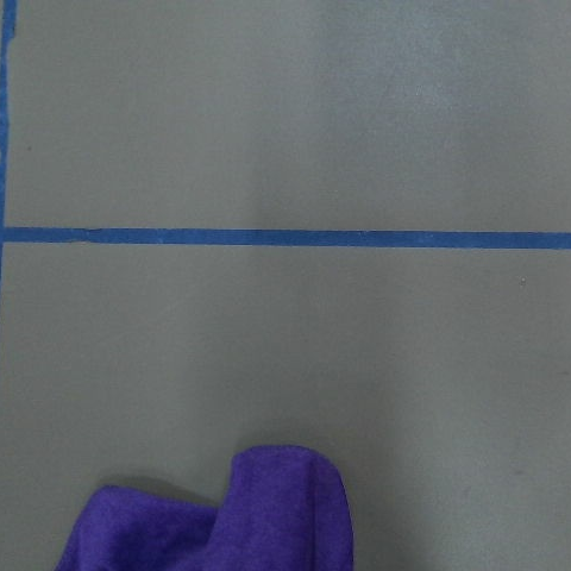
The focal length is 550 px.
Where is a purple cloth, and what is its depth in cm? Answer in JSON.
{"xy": [281, 520], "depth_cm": 28.9}
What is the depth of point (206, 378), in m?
0.34
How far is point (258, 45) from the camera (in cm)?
34.7
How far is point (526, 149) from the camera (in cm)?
33.0
